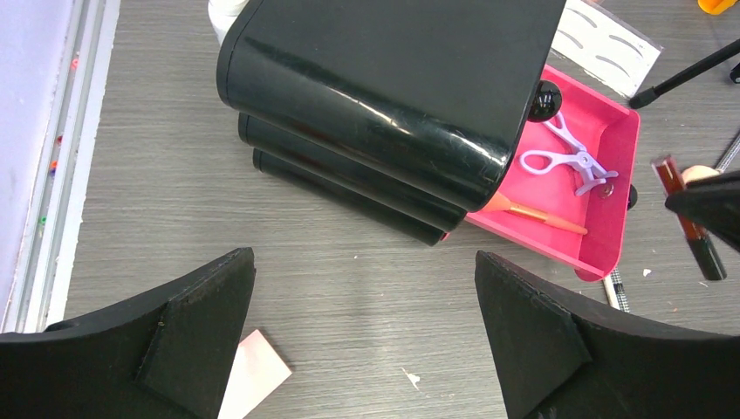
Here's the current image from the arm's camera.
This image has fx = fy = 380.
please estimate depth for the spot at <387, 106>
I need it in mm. 222 mm
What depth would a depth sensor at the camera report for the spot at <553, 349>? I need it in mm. 86 mm
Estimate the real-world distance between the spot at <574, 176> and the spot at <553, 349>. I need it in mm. 327 mm
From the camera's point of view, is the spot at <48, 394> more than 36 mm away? yes
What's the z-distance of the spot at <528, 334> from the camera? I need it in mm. 100 mm
